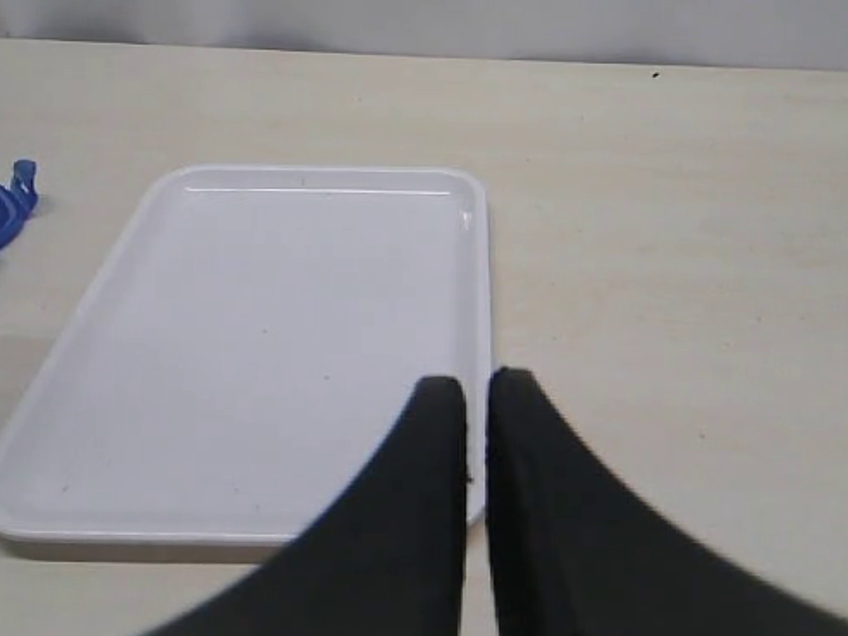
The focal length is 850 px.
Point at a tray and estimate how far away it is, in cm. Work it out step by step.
Position in the image: (250, 339)
Edge pixels: (51, 352), (491, 359)
Size in the image = sqrt((491 - 51)**2 + (359 - 352)**2) = 440 px
Physical size ~ 20.0 cm
Distance = focal length * physical size / size in the image = 850 * 20.0 / 440 = 38.6 cm
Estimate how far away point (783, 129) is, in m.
0.60
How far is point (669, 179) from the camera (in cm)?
54.4
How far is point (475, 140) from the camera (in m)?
0.59
